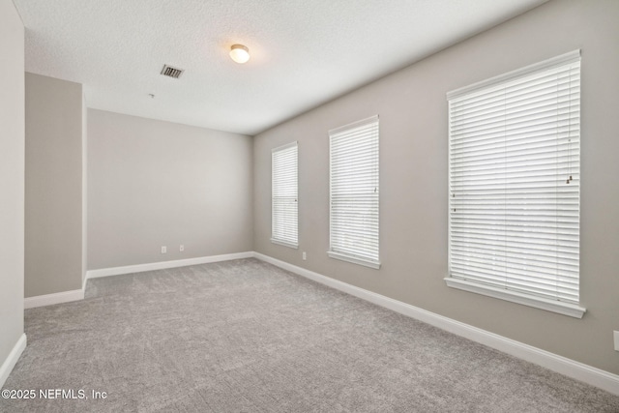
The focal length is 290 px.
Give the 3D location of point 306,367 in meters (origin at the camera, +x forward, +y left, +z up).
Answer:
(2.24, 0.03, -1.23)

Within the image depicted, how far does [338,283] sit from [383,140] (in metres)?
2.08

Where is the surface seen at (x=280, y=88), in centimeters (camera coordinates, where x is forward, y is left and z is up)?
(392, 38, 159)

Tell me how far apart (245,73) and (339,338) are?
3.10 m

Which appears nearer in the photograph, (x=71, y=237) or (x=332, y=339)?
(x=332, y=339)

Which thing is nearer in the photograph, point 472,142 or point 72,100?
point 472,142

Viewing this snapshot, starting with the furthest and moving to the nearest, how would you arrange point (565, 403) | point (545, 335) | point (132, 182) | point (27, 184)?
point (132, 182)
point (27, 184)
point (545, 335)
point (565, 403)

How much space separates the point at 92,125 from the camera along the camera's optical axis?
4848mm

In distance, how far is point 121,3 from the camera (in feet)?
7.50

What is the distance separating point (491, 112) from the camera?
2531 mm

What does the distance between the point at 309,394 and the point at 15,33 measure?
141 inches

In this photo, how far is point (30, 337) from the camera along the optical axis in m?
2.71

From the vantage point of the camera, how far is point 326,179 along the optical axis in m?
4.48

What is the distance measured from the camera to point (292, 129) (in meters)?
5.27

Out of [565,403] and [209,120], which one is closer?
[565,403]

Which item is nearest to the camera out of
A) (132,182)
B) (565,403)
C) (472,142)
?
(565,403)

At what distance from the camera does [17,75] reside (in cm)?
239

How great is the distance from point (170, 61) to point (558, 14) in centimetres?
352

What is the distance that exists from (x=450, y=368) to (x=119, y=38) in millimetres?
4051

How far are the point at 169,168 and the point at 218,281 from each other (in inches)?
97.9

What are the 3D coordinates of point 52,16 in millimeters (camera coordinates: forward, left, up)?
(2455, 2164, 1598)

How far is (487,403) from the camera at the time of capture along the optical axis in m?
1.83

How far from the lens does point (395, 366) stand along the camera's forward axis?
2242mm
